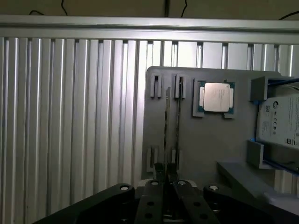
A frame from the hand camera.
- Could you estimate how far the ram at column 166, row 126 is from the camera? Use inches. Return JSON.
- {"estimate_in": 11.1}
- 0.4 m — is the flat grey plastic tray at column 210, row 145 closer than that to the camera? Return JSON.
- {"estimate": true}
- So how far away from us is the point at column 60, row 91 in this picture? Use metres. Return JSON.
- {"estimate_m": 0.298}
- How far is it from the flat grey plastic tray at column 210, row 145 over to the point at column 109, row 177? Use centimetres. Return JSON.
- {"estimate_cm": 16.9}
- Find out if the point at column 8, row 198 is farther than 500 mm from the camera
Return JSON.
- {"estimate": false}
